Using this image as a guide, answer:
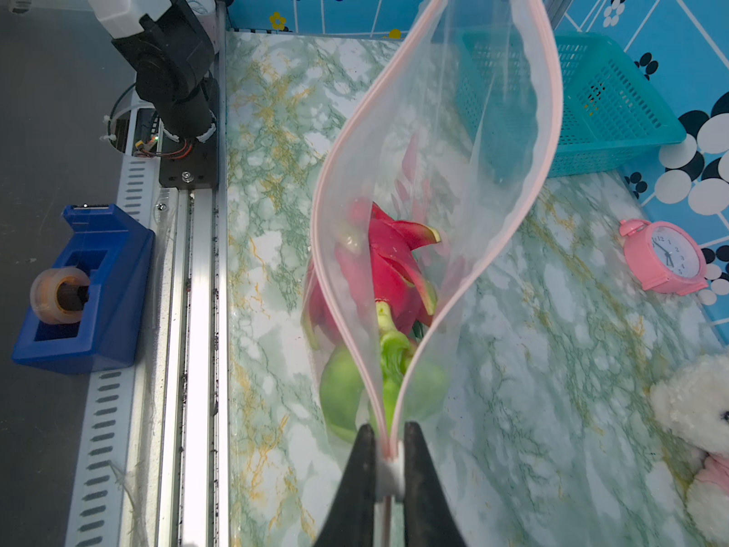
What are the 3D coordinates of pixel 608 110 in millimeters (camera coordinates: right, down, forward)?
(473, -296, 566)

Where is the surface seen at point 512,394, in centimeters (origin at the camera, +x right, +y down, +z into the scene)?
(18.9, 14.3, 38.3)

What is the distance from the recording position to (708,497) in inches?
13.21

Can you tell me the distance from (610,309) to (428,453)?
20.69 inches

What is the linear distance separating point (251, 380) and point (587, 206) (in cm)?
60.3

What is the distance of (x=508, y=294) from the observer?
1.436 ft

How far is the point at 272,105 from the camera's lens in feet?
1.632

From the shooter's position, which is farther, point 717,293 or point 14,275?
point 717,293

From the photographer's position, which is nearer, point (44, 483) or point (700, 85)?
point (44, 483)

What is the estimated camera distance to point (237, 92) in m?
0.496

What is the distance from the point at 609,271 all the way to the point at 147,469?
65.9cm

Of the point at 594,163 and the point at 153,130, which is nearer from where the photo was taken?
the point at 153,130

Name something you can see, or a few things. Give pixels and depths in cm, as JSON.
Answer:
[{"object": "blue tape dispenser", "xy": [83, 289], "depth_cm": 30.3}]

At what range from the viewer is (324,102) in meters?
0.520

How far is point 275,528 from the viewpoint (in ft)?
0.976

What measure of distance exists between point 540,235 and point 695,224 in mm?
264

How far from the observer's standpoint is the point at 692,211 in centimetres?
48.3

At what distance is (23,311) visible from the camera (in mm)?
341
